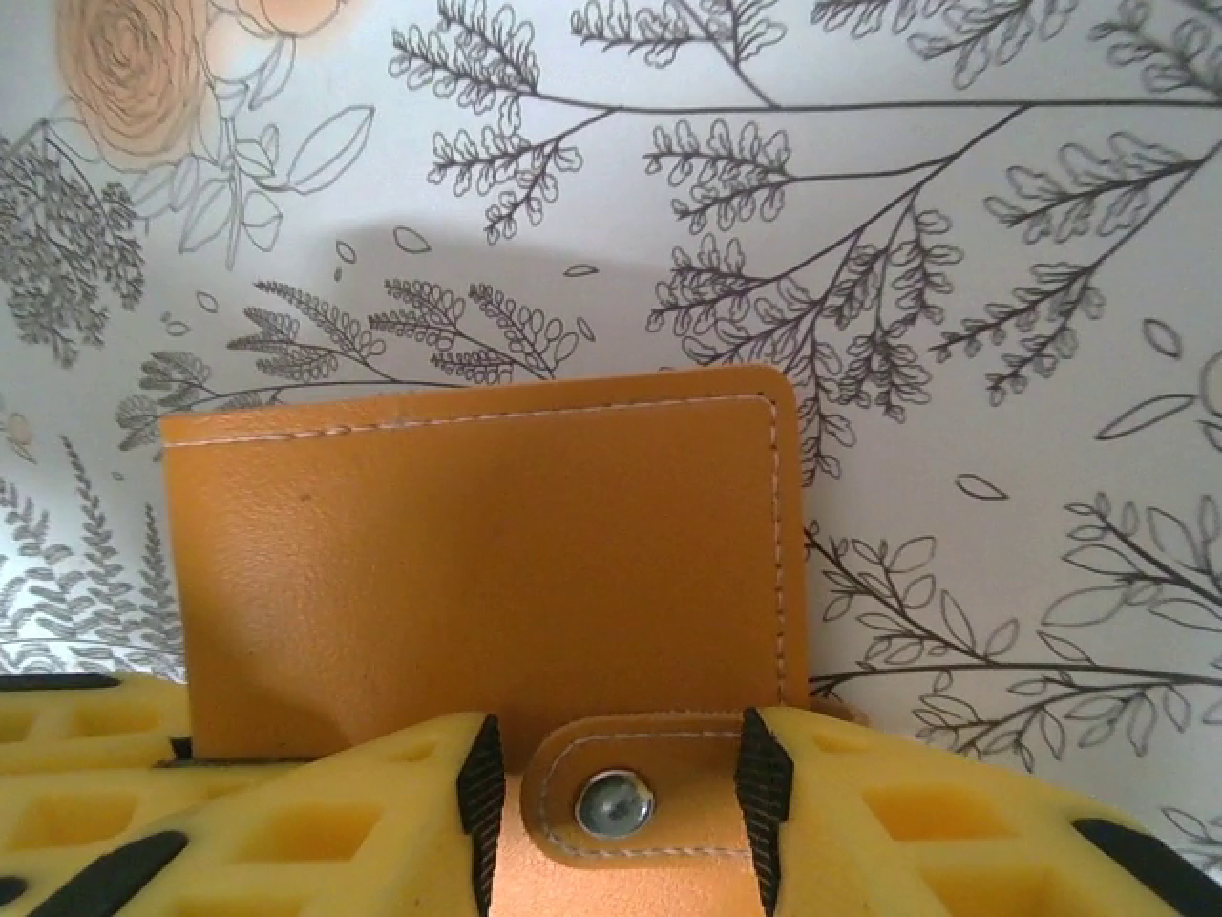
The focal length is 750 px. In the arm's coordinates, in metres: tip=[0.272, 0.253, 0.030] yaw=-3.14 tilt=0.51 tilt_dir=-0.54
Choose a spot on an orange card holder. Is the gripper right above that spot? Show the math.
Orange card holder: pixel (478, 574)
Where the gripper would land: (626, 742)
Offset right in the picture ~ -0.018 m
Offset up in the picture ~ 0.021 m
Picture right, in the arm's axes = (cos(yaw), sin(yaw)) = (cos(-3.14), sin(-3.14)) = (-1.000, -0.002)
Picture up, in the arm's axes = (-sin(yaw), cos(yaw)) = (0.002, -1.000)
Move = offset right * picture right + offset up * picture up = -0.018 * (-1.000, -0.002) + 0.021 * (0.002, -1.000) = (0.018, -0.021) m
Target = tip + move = (0.272, 0.253) + (0.018, -0.021) = (0.290, 0.232) m
Length of the move = sqrt(0.018**2 + (-0.021)**2) = 0.028 m
Lined up (within 0.02 m)? 0.028 >= 0.02, so no
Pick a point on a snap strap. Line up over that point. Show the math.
Snap strap: pixel (669, 841)
Where the gripper would land: (626, 742)
Offset right in the picture ~ 0.005 m
Offset up in the picture ~ -0.013 m
Picture right, in the arm's axes = (cos(yaw), sin(yaw)) = (cos(-3.14), sin(-3.14)) = (-1.000, -0.002)
Picture up, in the arm's axes = (-sin(yaw), cos(yaw)) = (0.002, -1.000)
Move = offset right * picture right + offset up * picture up = 0.005 * (-1.000, -0.002) + (-0.013) * (0.002, -1.000) = (-0.005, 0.013) m
Target = tip + move = (0.272, 0.253) + (-0.005, 0.013) = (0.267, 0.266) m
Length of the move = sqrt((-0.005)**2 + 0.013**2) = 0.014 m
Already lined up (within 0.02 m)? 0.014 < 0.02, so yes
